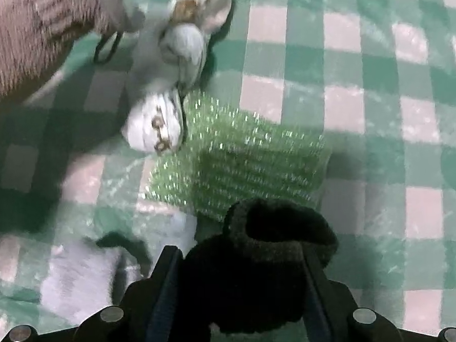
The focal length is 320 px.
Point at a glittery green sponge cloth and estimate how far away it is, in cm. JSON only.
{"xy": [246, 158], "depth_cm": 20.3}
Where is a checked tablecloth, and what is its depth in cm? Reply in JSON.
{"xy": [431, 101], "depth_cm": 21.1}
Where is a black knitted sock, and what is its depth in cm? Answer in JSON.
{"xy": [262, 255], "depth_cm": 9.6}
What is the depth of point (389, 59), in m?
0.221
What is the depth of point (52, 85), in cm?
22.6
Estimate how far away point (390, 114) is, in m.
0.213
